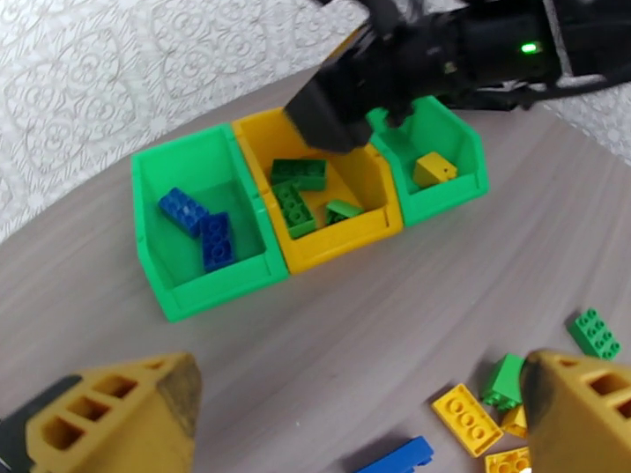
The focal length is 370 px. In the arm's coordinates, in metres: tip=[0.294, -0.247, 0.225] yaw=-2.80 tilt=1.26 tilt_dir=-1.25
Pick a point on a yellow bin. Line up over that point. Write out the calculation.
Yellow bin: at (358, 175)
Going straight down, the gripper lands at: (340, 450)
Error right in the image ≈ 0.015 m
Error up in the image ≈ 0.272 m
Image right, in the arm's axes = (cos(yaw), sin(yaw)) = (cos(-2.80), sin(-2.80)) = (-0.942, -0.335)
Image up, in the arm's axes = (-sin(yaw), cos(yaw)) = (0.335, -0.942)
Move = error right * image right + error up * image up = 0.015 * (-0.942, -0.335) + 0.272 * (0.335, -0.942) = (0.077, -0.261) m
New position = tip + move = (0.294, -0.247) + (0.077, -0.261) = (0.371, -0.508) m
Distance to move = sqrt(0.077^2 + (-0.261)^2) = 0.272 m
Lined up to begin with (within 0.02 m)? 0.272 >= 0.02, so no
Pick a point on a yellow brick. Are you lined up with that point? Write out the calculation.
Yellow brick: at (435, 170)
Going straight down, the gripper lands at: (340, 450)
Error right in the image ≈ 0.104 m
Error up in the image ≈ 0.288 m
Image right, in the arm's axes = (cos(yaw), sin(yaw)) = (cos(-2.80), sin(-2.80)) = (-0.942, -0.335)
Image up, in the arm's axes = (-sin(yaw), cos(yaw)) = (0.335, -0.942)
Move = error right * image right + error up * image up = 0.104 * (-0.942, -0.335) + 0.288 * (0.335, -0.942) = (-0.001, -0.306) m
New position = tip + move = (0.294, -0.247) + (-0.001, -0.306) = (0.293, -0.553) m
Distance to move = sqrt((-0.001)^2 + (-0.306)^2) = 0.306 m
Lined up (within 0.02 m)? 0.306 >= 0.02, so no
